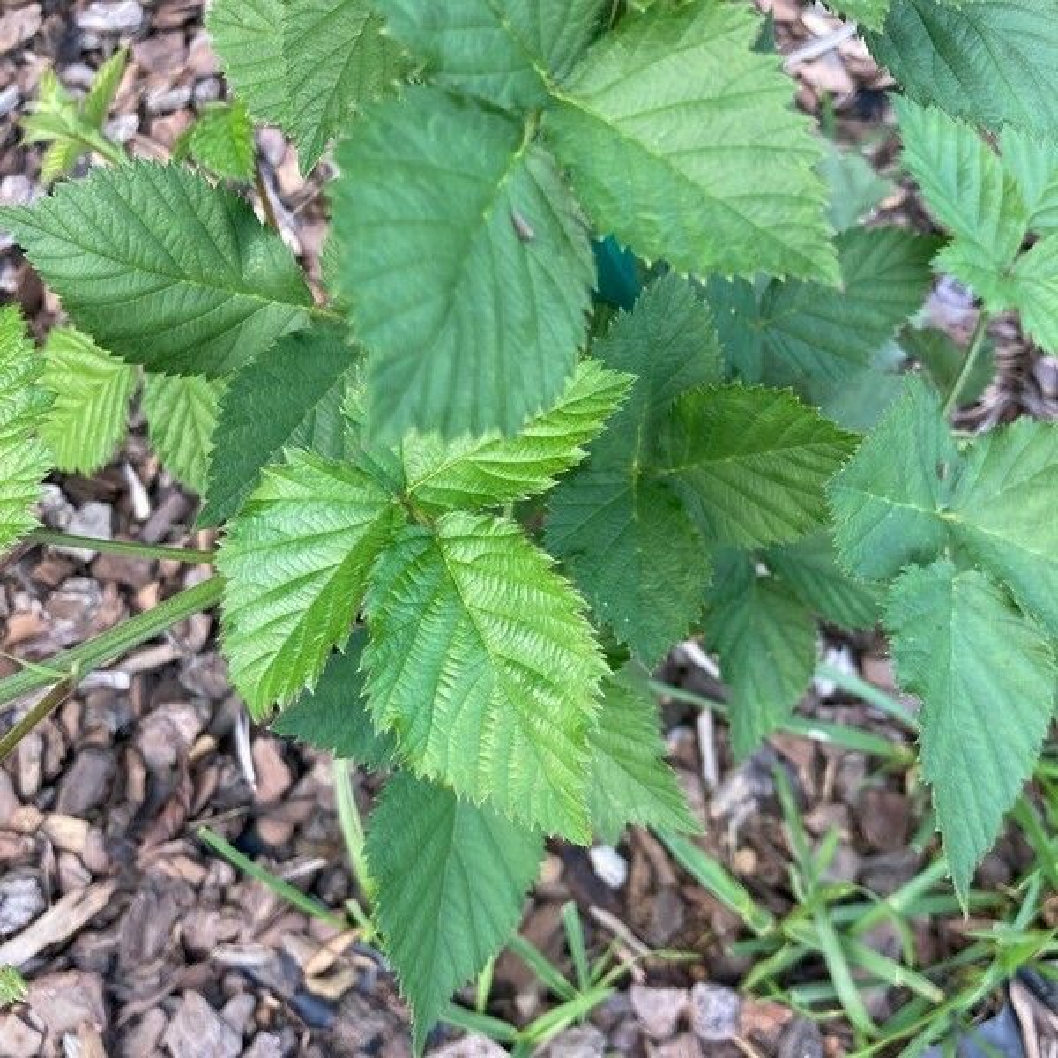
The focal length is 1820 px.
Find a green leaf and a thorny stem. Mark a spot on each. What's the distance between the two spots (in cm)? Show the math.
Green leaf: pixel (457, 265), depth ≈ 33.5 cm
Thorny stem: pixel (122, 547), depth ≈ 44.4 cm
Offset in the image plane ≈ 10.1 cm
Depth offset = 44.4 − 33.5 = 10.9 cm
Total distance = √(offset in the image plane² + depth offset²) = √(10.1² + 10.9²) = 14.9 cm
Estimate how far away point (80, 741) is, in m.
0.625
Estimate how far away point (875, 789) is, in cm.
66.3
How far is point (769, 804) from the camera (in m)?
0.657
